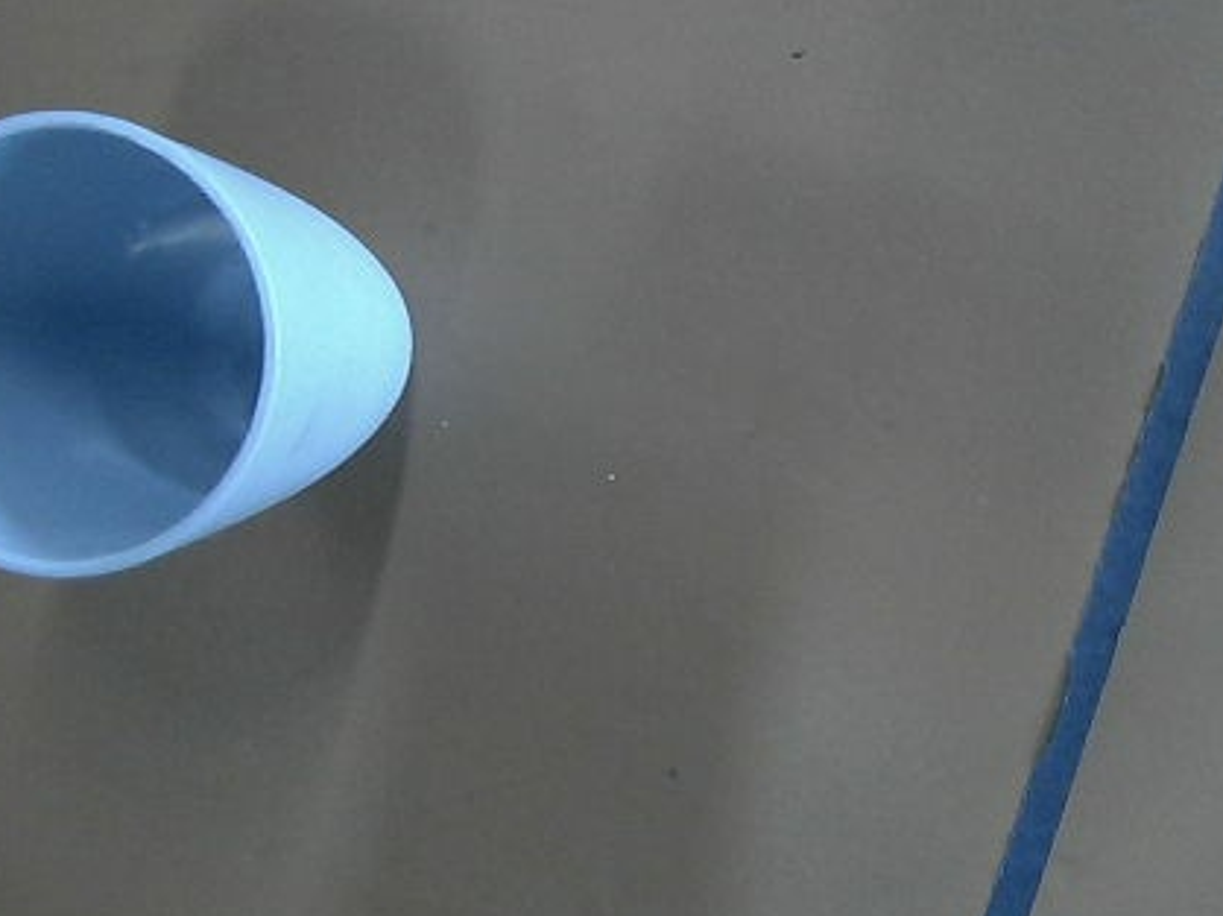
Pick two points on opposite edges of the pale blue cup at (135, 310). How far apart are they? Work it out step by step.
Real size ~ 7.8 cm
Endpoints: (13, 568), (209, 156)
Size in the image = sqrt((209 - 13)**2 + (568 - 156)**2) = 456 px
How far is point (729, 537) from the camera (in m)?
0.325
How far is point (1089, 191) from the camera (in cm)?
31.6
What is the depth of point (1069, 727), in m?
0.320
